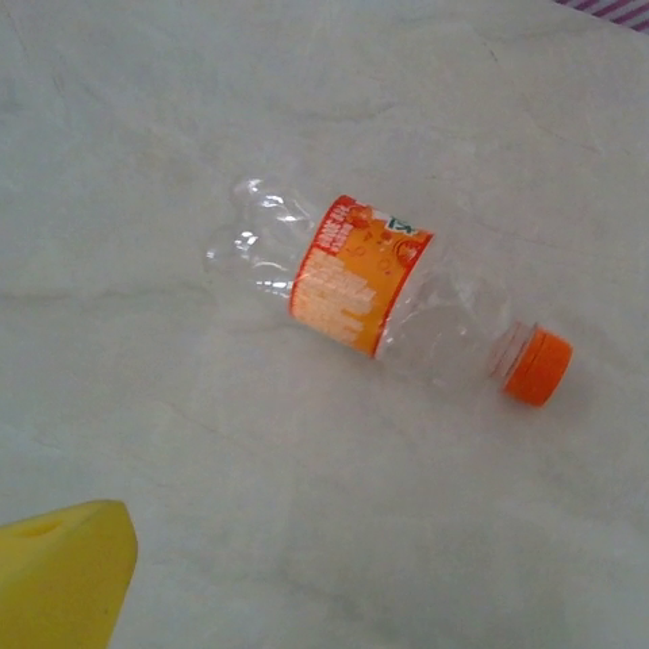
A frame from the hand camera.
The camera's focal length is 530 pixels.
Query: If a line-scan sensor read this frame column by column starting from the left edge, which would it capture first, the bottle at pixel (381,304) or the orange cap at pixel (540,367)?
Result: the bottle
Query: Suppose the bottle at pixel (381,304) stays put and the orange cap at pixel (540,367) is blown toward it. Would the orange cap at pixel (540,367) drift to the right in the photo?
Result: no
